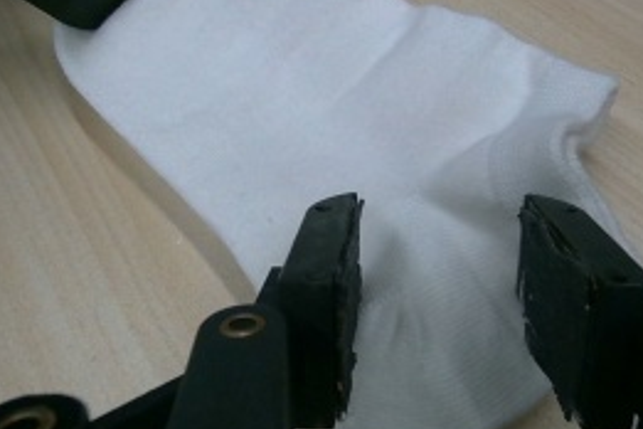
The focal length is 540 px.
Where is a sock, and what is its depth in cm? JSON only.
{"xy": [279, 67], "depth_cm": 13.3}
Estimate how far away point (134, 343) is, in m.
0.116
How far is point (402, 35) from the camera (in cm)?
13.2
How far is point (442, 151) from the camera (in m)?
0.108
